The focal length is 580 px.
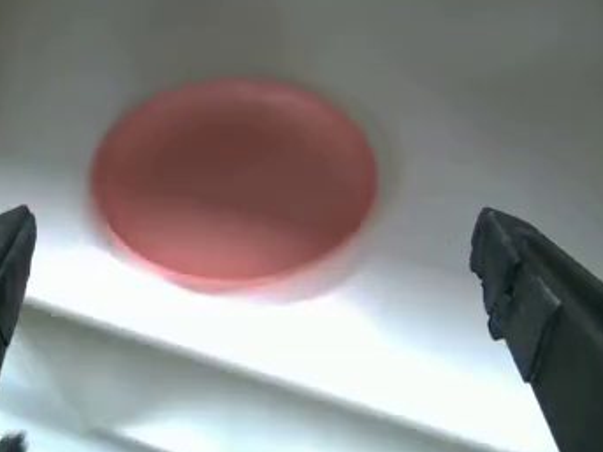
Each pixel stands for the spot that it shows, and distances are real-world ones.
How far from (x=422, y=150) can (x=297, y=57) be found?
110 millimetres

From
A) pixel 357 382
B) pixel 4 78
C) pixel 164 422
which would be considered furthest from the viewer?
pixel 164 422

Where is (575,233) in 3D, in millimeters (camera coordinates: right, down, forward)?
(144, 4, 331)

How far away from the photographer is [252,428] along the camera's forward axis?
0.54 metres

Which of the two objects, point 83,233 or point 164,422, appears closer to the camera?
point 83,233

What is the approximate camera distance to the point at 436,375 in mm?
287

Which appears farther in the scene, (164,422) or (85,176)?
(164,422)

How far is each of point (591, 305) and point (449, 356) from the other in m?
0.20

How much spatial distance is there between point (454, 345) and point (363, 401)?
2.13 inches

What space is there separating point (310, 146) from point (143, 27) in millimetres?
173

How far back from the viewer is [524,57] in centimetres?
40.1

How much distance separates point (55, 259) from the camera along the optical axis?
1.029 feet

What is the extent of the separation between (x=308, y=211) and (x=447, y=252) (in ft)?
0.25

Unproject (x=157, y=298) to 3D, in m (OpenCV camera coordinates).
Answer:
(-0.079, 0.040, 0.305)

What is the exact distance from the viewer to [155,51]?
15.78 inches

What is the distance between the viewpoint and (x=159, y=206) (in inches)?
12.59

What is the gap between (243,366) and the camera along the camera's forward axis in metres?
0.28

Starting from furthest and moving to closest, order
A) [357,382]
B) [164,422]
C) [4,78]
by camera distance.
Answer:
1. [164,422]
2. [4,78]
3. [357,382]

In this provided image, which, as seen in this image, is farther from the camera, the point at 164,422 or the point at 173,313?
the point at 164,422

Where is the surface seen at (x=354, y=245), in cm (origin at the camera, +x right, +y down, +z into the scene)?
(2.7, 1.1, 32.3)

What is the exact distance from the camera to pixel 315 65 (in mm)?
394

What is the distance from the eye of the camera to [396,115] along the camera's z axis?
1.222 feet

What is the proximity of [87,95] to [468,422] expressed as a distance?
304 mm
